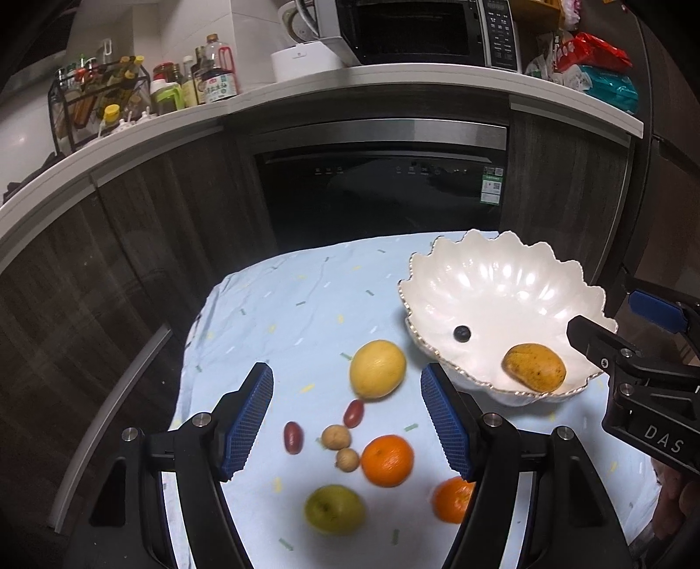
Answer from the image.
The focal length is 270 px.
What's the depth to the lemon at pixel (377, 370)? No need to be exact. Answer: 24 centimetres
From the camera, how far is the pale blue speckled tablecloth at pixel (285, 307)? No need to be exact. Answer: 39 centimetres
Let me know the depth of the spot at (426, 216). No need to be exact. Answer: 57 centimetres
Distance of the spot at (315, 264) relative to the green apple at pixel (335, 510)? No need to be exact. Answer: 38 centimetres
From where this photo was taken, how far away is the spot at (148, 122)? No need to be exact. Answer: 31 centimetres
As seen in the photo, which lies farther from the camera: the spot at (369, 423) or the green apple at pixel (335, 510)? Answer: the spot at (369, 423)
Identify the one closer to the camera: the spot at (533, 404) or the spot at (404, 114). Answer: the spot at (533, 404)
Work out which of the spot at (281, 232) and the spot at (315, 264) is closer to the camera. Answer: the spot at (315, 264)
